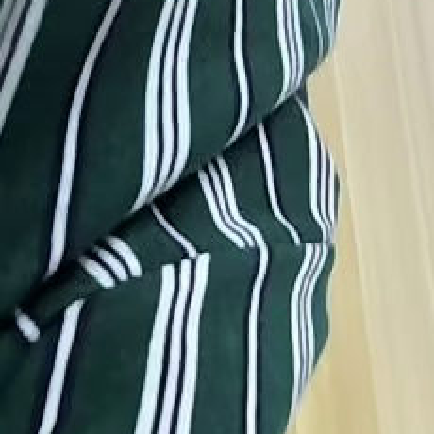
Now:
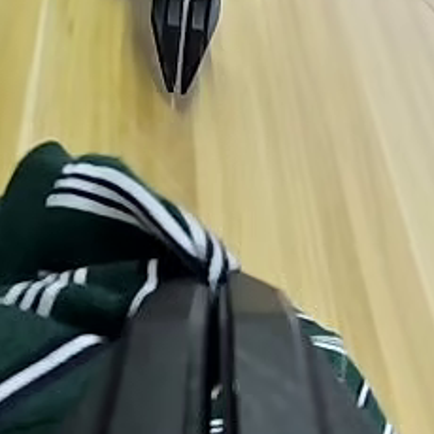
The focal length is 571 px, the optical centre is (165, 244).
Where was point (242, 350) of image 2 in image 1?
on the gripper
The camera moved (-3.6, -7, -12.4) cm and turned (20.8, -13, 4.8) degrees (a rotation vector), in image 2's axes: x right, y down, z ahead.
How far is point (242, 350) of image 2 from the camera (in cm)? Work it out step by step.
Same point in image 1: it moves with the camera, so can't triangulate
Depth by eye ≈ 7.2 cm
